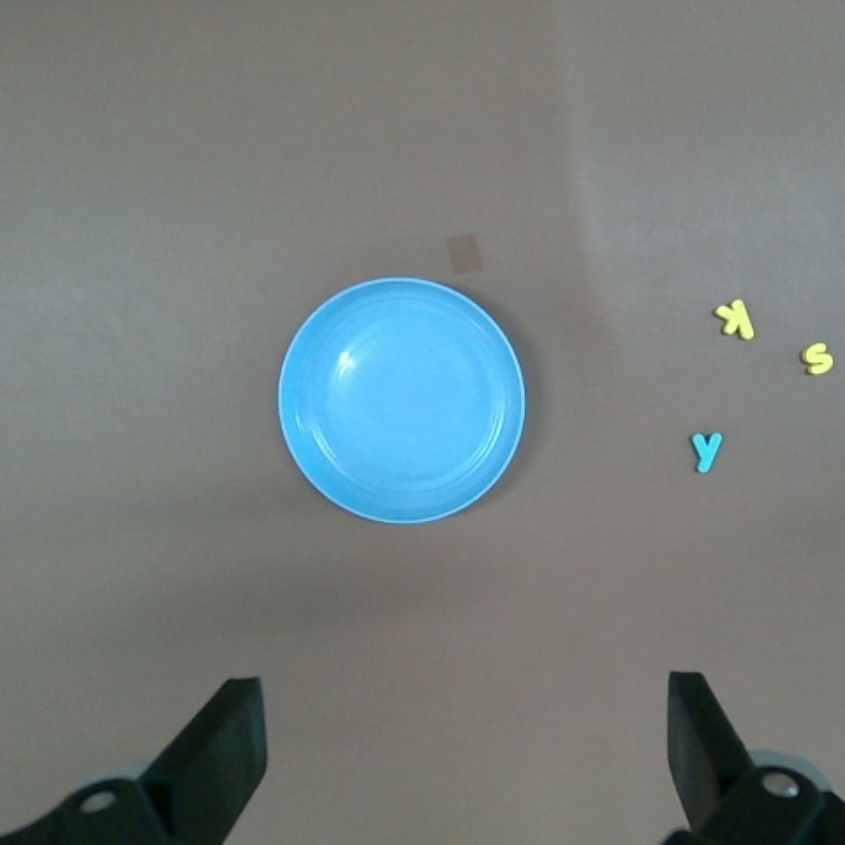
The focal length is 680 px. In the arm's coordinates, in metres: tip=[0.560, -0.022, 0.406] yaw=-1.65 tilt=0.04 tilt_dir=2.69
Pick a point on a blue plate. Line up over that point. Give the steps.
Blue plate: pixel (404, 396)
Going straight down, the gripper lands at: (508, 444)
Gap right in the picture ≈ -0.086 m
Gap up in the picture ≈ 0.039 m
Picture right, in the arm's axes = (cos(yaw), sin(yaw)) = (cos(-1.65), sin(-1.65)) = (-0.079, -0.997)
Picture up, in the arm's axes = (-sin(yaw), cos(yaw)) = (0.997, -0.079)
Move = gap right × picture right + gap up × picture up = -0.086 × (-0.079, -0.997) + 0.039 × (0.997, -0.079) = (0.046, 0.083) m
Goal = tip + move = (0.560, -0.022) + (0.046, 0.083) = (0.606, 0.061) m
Distance to move = √(0.046² + 0.083²) = 0.095 m
Already lined up (within 0.02 m)? 0.095 ≥ 0.02, so no
